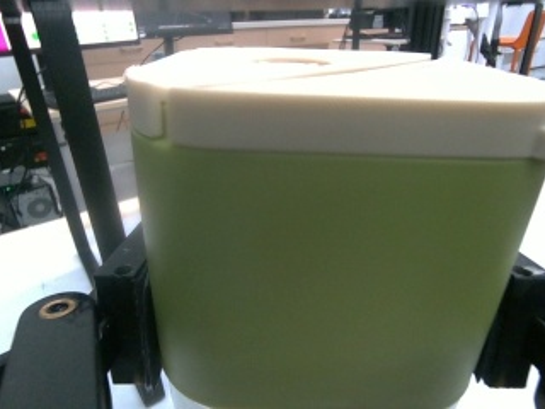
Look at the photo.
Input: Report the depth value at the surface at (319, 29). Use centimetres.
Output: Depth: 288 centimetres.
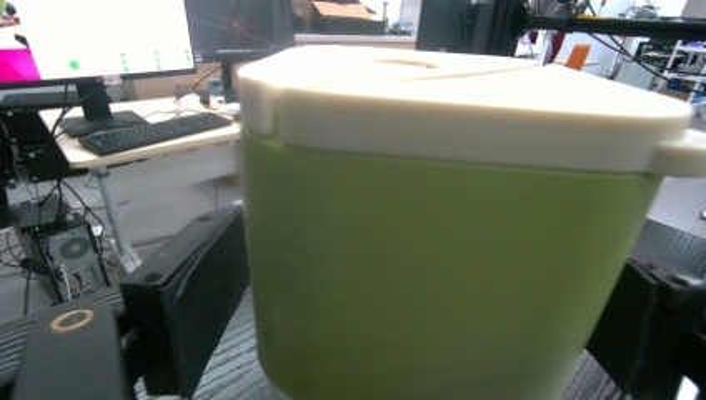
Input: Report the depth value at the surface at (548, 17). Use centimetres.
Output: Depth: 111 centimetres.
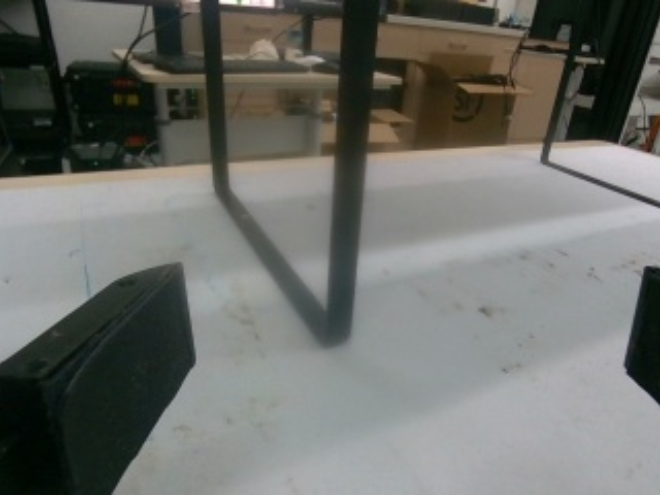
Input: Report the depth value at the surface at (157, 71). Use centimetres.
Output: Depth: 117 centimetres.
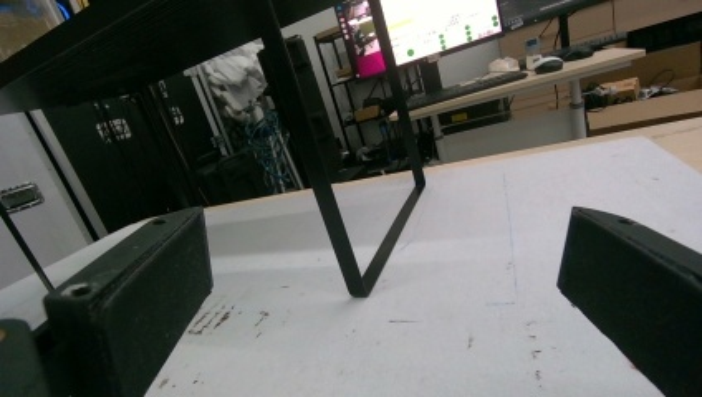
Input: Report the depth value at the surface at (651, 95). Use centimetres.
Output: Depth: 170 centimetres.
